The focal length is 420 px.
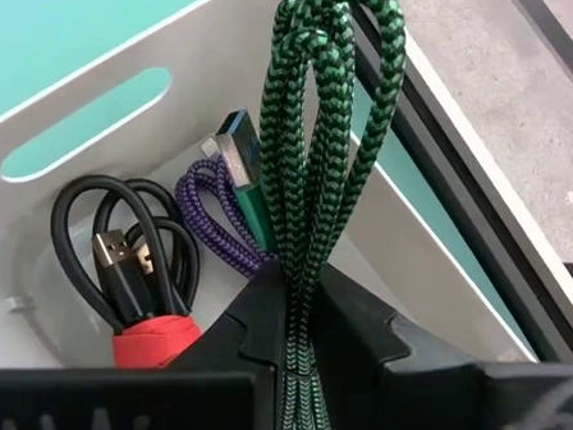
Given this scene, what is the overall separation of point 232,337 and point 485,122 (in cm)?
118.9

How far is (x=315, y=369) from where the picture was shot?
9.5 centimetres

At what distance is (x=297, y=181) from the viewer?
0.283 ft

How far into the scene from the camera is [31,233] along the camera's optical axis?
15.7cm

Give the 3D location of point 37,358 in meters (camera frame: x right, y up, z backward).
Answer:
(-0.100, -0.058, -0.162)

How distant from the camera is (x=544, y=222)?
1077 millimetres

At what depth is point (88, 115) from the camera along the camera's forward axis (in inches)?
7.46

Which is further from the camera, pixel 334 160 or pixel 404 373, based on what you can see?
pixel 334 160

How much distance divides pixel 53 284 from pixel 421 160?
0.173 meters

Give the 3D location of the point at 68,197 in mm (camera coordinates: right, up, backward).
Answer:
(-79, 6, -146)

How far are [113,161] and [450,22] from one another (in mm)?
1214

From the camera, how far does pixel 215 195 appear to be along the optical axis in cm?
17.9

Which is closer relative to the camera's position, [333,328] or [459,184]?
[333,328]

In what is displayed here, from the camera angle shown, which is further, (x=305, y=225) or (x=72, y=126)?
(x=72, y=126)

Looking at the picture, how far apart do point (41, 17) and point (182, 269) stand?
14.2cm

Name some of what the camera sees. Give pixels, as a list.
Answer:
- green braided USB-C cable [325,137]
- red tie [155,342]

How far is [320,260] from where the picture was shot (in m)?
0.091

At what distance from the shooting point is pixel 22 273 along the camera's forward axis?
0.165m
